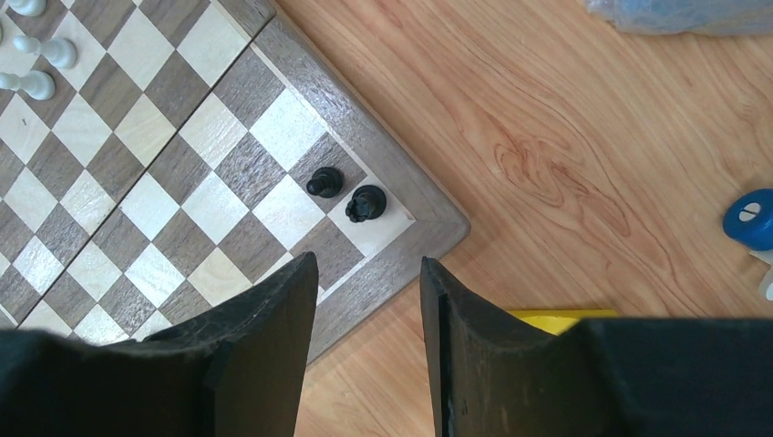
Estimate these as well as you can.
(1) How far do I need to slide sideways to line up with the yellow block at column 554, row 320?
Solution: Right by 3.8 inches.
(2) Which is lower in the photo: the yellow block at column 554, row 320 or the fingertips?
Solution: The yellow block at column 554, row 320.
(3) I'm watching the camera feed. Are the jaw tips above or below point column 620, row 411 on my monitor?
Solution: Above.
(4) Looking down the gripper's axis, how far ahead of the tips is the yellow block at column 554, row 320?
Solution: 0.3 inches.
